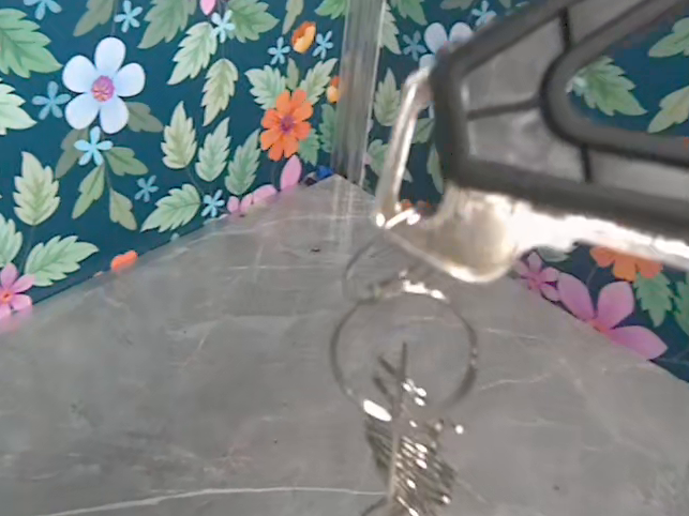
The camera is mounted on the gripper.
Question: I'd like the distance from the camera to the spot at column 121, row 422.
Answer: 23.4 in.

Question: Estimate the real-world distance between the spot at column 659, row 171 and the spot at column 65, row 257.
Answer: 28.4 in.

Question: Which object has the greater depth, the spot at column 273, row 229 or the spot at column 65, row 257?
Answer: The spot at column 273, row 229.

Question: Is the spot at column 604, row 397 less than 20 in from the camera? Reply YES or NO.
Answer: NO.

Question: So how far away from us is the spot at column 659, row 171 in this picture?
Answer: 3.0 in.

